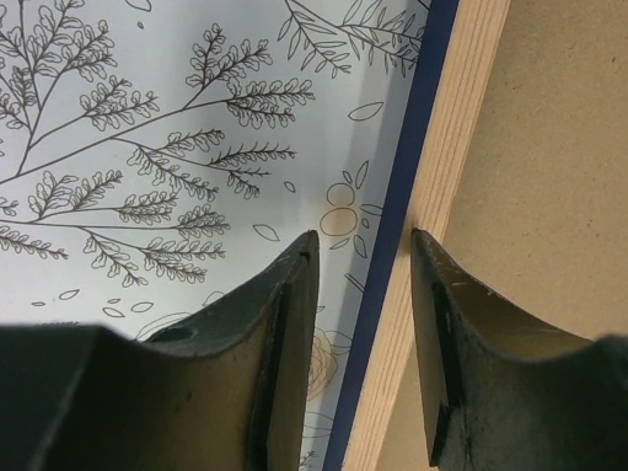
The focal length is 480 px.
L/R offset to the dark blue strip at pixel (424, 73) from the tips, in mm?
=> 18 mm to the right
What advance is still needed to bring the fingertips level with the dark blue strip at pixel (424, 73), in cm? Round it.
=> 3 cm
